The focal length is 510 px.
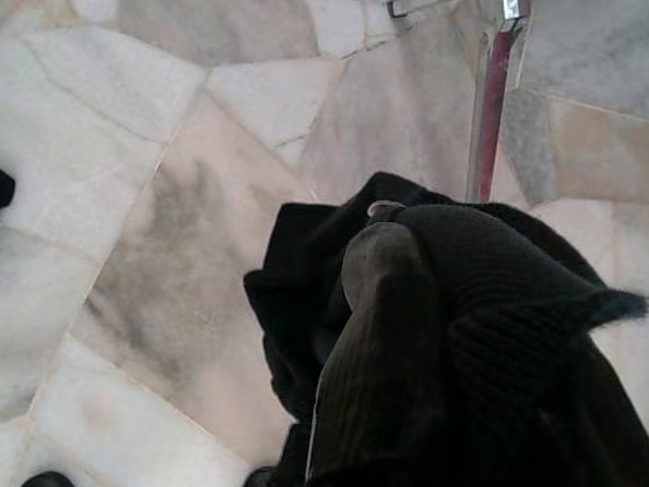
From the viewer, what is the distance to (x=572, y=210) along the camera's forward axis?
2.307 feet

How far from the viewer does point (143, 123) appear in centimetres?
73.8

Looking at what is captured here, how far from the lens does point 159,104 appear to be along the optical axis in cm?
74.3

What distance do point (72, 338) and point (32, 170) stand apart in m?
0.239

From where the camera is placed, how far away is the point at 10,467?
0.645 metres

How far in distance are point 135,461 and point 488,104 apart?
58.0 centimetres

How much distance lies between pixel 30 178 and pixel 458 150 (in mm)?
590

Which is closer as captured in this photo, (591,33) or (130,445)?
(130,445)

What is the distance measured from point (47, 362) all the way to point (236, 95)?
1.425 feet

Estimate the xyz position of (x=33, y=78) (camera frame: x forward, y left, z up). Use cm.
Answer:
(75.7, 41.0, 23.3)

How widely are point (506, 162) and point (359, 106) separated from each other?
0.225m

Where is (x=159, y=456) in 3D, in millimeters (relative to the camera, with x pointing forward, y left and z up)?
(644, 204, -265)

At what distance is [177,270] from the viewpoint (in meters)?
0.691

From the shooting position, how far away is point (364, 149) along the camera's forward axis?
721 mm

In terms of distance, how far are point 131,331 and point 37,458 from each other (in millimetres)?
187

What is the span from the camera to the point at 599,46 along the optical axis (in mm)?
751

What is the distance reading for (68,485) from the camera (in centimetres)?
63.7

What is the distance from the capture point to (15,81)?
0.758m

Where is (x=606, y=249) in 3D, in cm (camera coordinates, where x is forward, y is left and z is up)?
(69.3, -39.6, -0.8)
